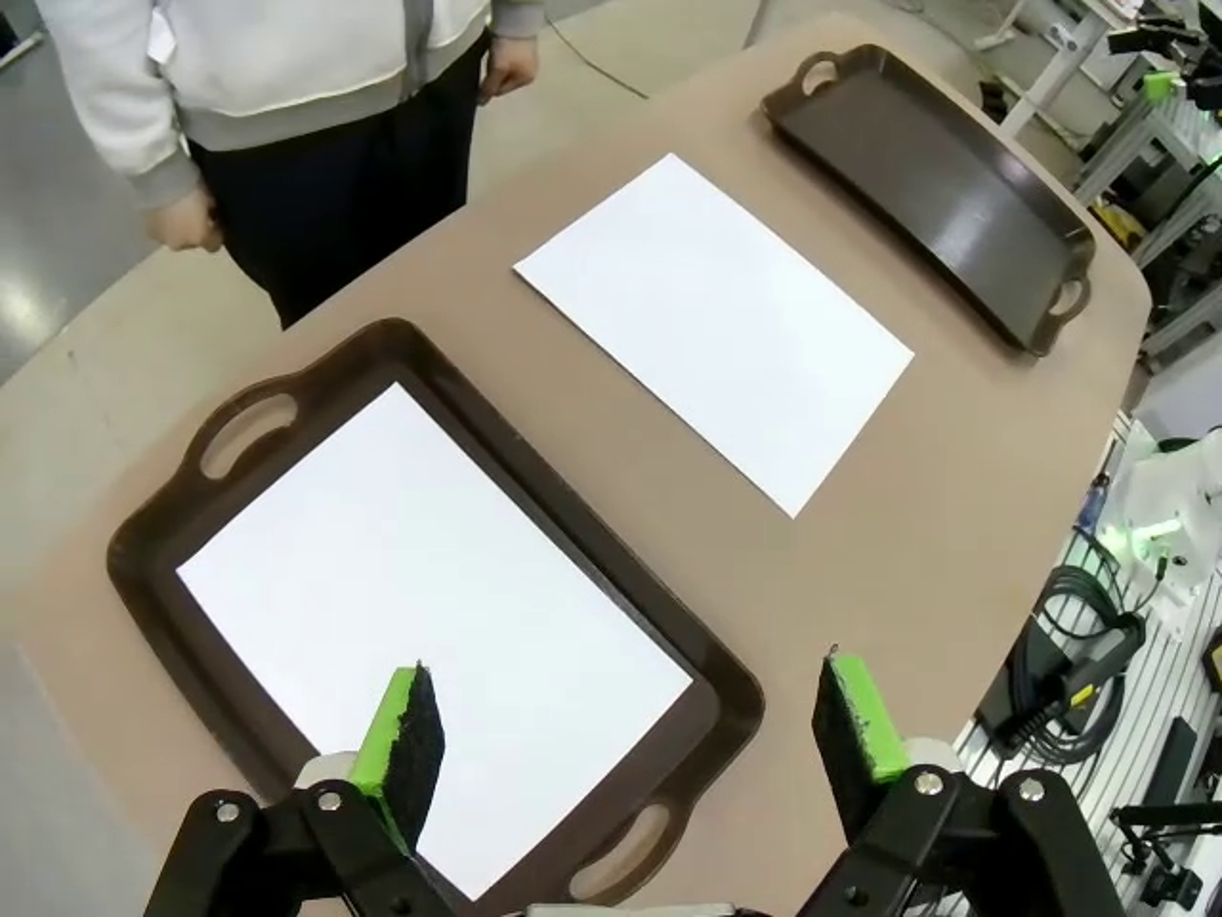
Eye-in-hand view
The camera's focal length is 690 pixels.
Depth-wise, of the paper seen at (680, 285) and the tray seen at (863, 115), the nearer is the paper.
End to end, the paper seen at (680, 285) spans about 295 mm.
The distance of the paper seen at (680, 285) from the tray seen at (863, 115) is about 370 mm.
